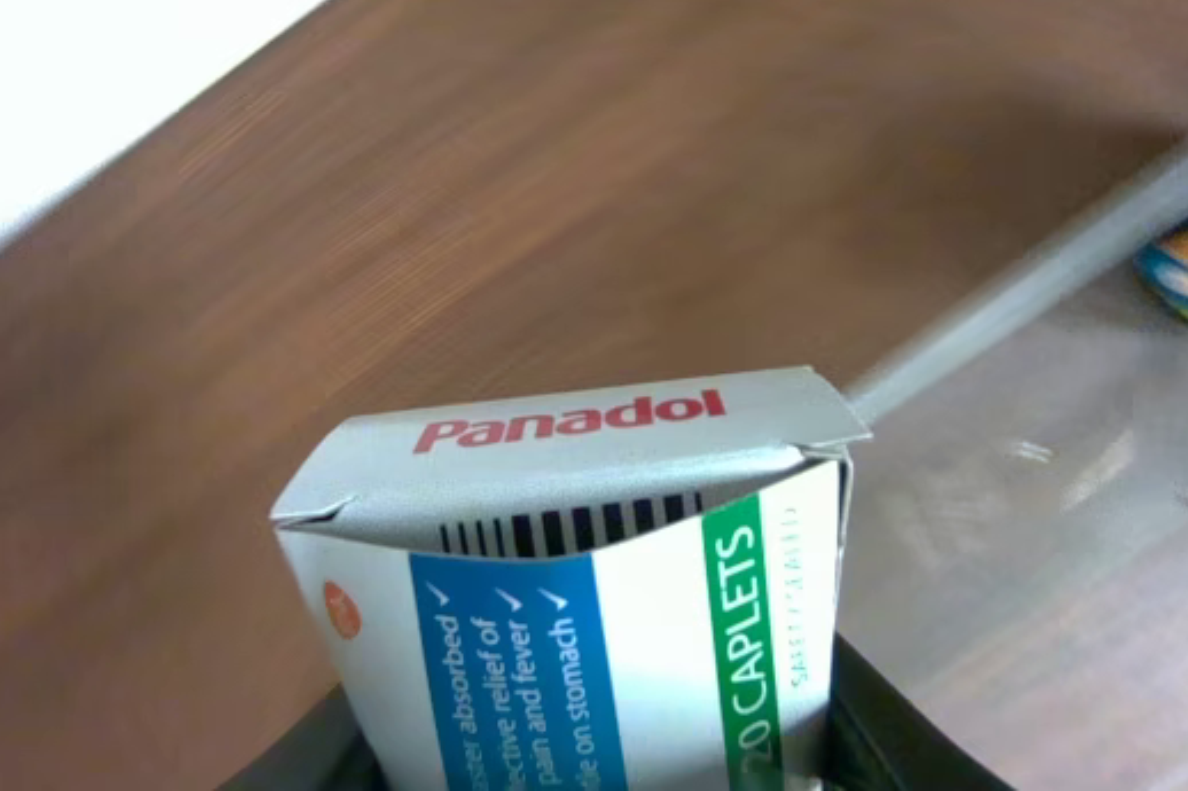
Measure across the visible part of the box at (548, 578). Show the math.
Real size ≈ 4.5 cm
Opposite edges: (299, 578), (835, 578)
Size in pixels = 835 - 299 = 536 px
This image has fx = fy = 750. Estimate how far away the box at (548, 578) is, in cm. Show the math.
Depth = focal length × real size / size in pixels = 750 × 4.5 / 536 = 6.3 cm
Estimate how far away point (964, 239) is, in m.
0.31
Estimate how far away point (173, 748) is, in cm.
32.3
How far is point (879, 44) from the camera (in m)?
0.31
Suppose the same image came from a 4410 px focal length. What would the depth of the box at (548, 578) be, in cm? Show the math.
Depth = focal length × real size / size in pixels = 4410 × 4.5 / 536 = 37.0 cm
